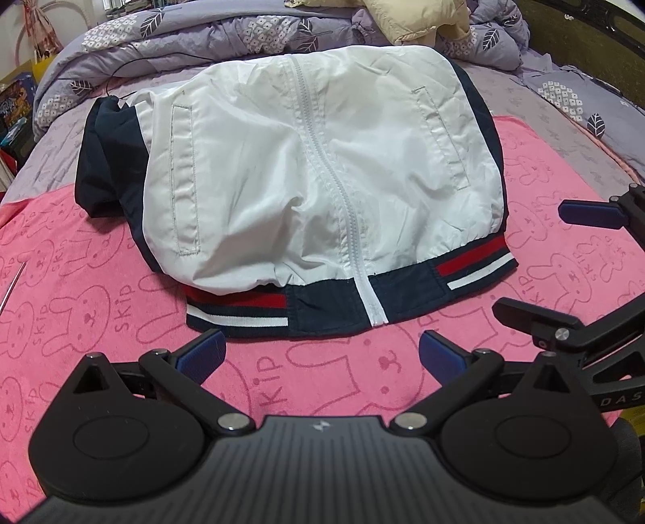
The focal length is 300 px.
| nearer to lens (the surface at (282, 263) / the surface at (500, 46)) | the surface at (282, 263) |
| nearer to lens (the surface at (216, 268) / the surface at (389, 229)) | the surface at (216, 268) |
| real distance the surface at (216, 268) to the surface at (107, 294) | 15 centimeters |
